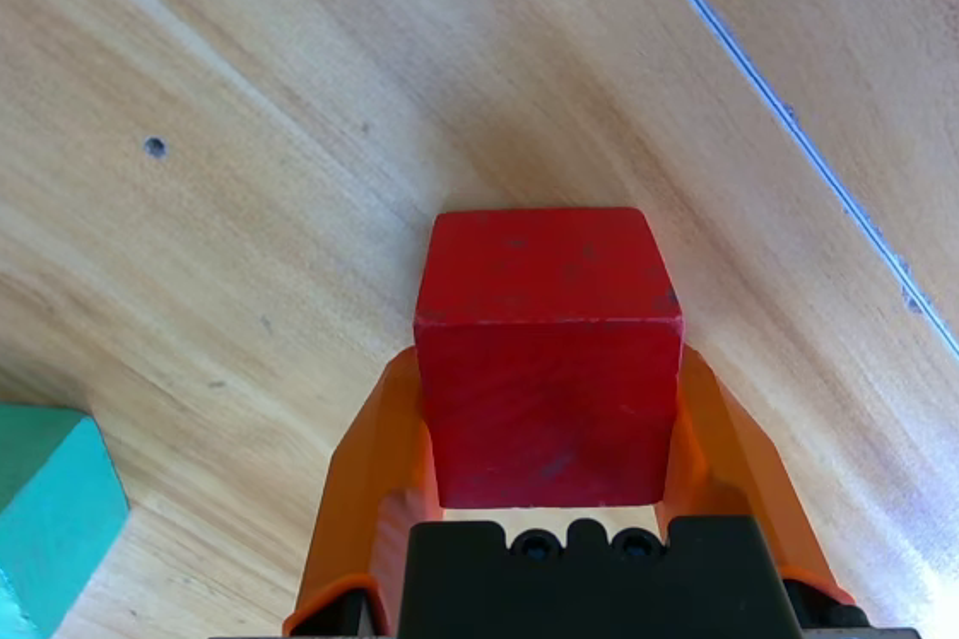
Looking at the image, the small matte red cube seen at (547, 323) is positioned relative to the teal-green cube seen at (40, 494) in this vertical direction: up.
In distance from the camera, the small matte red cube seen at (547, 323) compared with the teal-green cube seen at (40, 494) is closer.
from the camera's view, the small matte red cube seen at (547, 323) is, relative to the teal-green cube seen at (40, 494), on the right.
